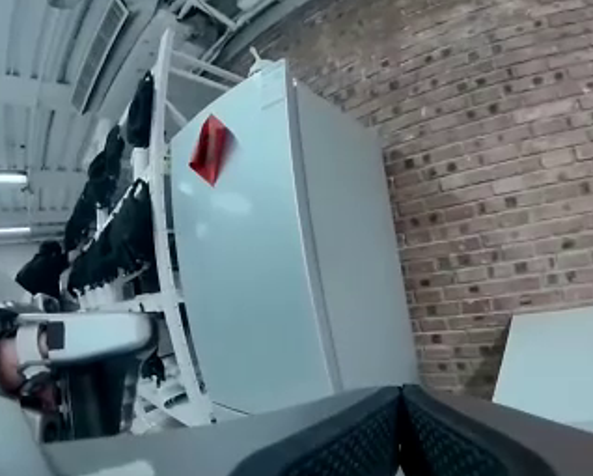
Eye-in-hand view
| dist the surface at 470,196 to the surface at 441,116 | 344 millimetres |
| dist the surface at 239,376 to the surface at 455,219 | 877 millimetres |
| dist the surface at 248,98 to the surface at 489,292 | 973 millimetres |
